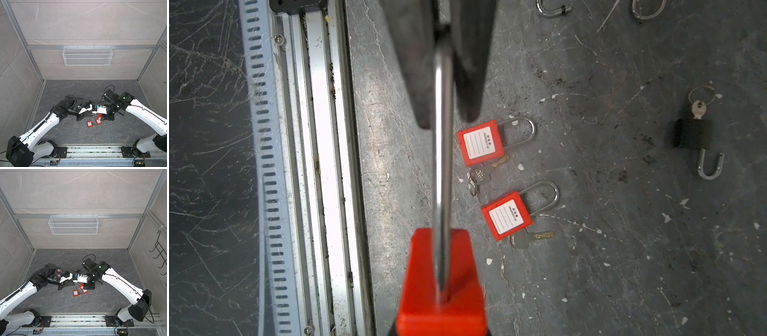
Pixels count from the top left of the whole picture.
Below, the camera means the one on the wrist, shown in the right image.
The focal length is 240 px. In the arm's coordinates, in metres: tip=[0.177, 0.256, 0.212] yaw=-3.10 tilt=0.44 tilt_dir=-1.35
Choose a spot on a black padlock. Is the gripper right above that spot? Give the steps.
Black padlock: pixel (694, 133)
Where the gripper would land: (436, 318)
Offset right in the picture ≈ 0.257 m
Offset up in the picture ≈ 0.088 m
Picture right, in the arm's axes = (cos(yaw), sin(yaw)) = (cos(-3.10), sin(-3.10)) = (-0.999, -0.042)
Picture up, in the arm's axes = (-sin(yaw), cos(yaw)) = (0.042, -0.999)
Move = offset right × picture right + offset up × picture up = 0.257 × (-0.999, -0.042) + 0.088 × (0.042, -0.999) = (-0.253, -0.099) m
Goal = tip + move = (0.177, 0.256) + (-0.253, -0.099) = (-0.076, 0.157) m
Length of the move = √((-0.253)² + (-0.099)²) = 0.272 m
Lined up (within 0.02 m)? 0.272 ≥ 0.02, so no
